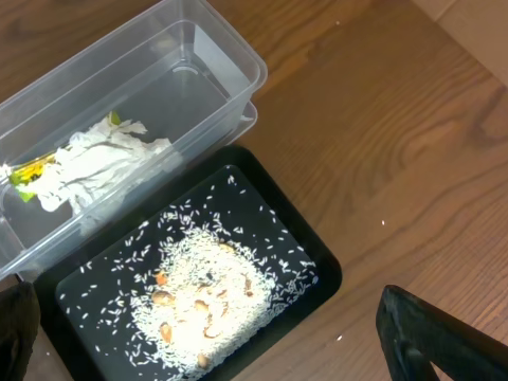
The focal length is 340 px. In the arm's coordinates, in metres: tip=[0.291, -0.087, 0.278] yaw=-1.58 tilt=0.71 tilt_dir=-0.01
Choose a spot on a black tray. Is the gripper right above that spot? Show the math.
Black tray: pixel (87, 364)
Spot straight below the gripper: (204, 295)
Gap right in the image ~ -0.121 m
Gap up in the image ~ -0.069 m
Image right, in the arm's axes = (cos(yaw), sin(yaw)) = (cos(-1.58), sin(-1.58)) = (-0.009, -1.000)
Image up, in the arm's axes = (-sin(yaw), cos(yaw)) = (1.000, -0.009)
Move = gap right * image right + gap up * image up = -0.121 * (-0.009, -1.000) + (-0.069) * (1.000, -0.009) = (-0.068, 0.122) m
New position = tip + move = (0.291, -0.087) + (-0.068, 0.122) = (0.223, 0.035) m
Length of the move = sqrt((-0.068)**2 + 0.122**2) = 0.140 m
Lined up (within 0.02 m)? 0.140 >= 0.02, so no
